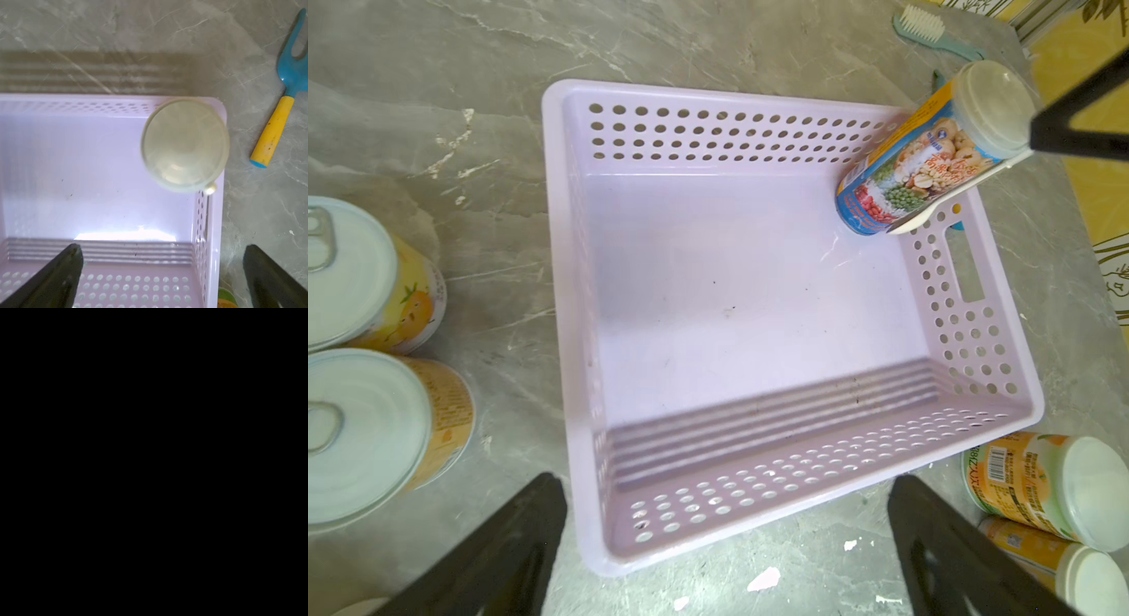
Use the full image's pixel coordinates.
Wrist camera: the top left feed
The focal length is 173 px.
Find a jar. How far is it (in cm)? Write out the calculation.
Pixel: (185, 145)
Edge pixels: (141, 144), (229, 144)
Span in the image = 229 - 141 = 88 px
Actual span ≈ 6.4 cm
Depth = focal length * actual span / span in the image = 173 * 6.4 / 88 = 12.6 cm
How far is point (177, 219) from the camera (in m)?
0.28
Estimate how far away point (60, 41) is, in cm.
25.7
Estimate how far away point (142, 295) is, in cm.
24.8
